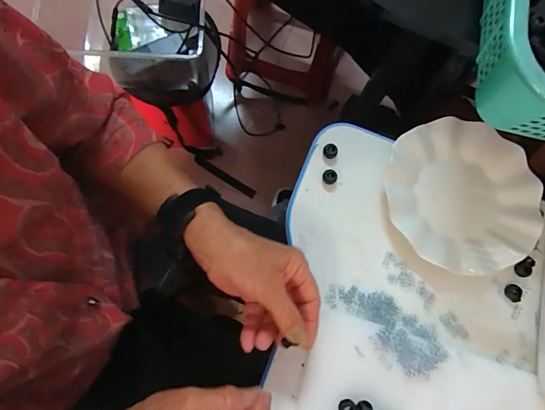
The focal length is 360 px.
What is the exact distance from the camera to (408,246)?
1.382 feet

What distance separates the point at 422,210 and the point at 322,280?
0.487 ft

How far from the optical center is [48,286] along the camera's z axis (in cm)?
33.4

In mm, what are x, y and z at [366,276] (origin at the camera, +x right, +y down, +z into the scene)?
(108, 82, 411)

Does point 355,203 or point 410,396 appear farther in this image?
point 355,203

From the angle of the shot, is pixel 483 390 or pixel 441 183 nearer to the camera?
pixel 483 390

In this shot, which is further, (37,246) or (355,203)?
(355,203)

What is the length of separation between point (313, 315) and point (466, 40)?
0.33 metres

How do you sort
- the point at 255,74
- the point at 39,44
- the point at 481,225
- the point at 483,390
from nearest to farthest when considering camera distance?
the point at 39,44 < the point at 483,390 < the point at 481,225 < the point at 255,74

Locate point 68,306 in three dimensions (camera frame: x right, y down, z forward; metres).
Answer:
(-0.209, 0.103, 0.365)

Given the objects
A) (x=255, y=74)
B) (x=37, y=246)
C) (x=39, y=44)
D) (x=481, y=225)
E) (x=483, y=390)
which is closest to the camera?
(x=39, y=44)

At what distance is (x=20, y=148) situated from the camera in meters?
0.27

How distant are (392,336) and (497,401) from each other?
128 mm

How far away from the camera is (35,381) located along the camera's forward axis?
0.38 meters

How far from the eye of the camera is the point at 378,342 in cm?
38.1

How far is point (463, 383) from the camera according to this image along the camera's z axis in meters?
0.38

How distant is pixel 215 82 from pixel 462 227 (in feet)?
3.35

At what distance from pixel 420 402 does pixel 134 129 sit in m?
0.41

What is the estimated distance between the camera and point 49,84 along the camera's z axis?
311 mm

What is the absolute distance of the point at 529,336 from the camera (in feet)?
1.34

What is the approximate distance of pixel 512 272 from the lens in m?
0.42

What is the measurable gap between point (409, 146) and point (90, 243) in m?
0.39

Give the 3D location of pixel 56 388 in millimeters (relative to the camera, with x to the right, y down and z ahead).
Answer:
(-240, 203, 397)
